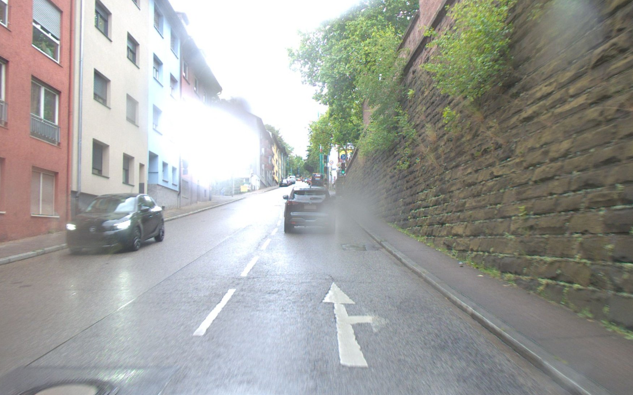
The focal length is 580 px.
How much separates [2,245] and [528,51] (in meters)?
14.1

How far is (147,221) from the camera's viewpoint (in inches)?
601

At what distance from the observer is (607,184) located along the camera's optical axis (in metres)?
6.93

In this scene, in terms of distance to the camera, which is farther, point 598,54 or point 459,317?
point 598,54

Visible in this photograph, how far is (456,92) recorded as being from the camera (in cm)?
1573

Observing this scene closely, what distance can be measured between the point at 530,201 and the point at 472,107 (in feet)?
13.2

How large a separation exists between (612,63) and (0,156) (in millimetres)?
15539

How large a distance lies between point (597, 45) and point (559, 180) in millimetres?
1833

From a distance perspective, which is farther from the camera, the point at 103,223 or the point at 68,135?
the point at 68,135

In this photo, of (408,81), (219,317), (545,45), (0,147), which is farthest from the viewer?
(408,81)

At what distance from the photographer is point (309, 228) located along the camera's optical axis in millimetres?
19711

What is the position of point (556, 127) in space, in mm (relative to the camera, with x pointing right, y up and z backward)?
(3630, 1016, -8772)

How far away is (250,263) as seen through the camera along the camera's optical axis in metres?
12.3

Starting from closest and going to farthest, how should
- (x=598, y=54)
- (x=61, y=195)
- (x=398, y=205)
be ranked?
(x=598, y=54)
(x=61, y=195)
(x=398, y=205)

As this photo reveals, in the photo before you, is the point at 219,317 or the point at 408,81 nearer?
the point at 219,317

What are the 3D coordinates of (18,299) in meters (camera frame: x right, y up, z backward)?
(-4.35, -1.42, -8.59)

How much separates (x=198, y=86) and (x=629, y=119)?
4231 centimetres

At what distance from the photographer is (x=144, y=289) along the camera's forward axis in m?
9.20

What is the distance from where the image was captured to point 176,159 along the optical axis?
3712 cm

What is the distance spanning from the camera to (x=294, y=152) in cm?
1953

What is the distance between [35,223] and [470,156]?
44.3 ft

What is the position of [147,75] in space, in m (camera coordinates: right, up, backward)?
(-8.83, 6.10, -30.47)

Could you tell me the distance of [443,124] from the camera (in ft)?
54.8
